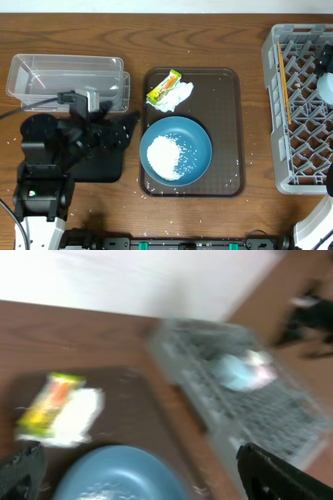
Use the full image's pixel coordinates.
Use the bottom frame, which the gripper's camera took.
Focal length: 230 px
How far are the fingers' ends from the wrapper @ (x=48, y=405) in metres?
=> 0.312 meters
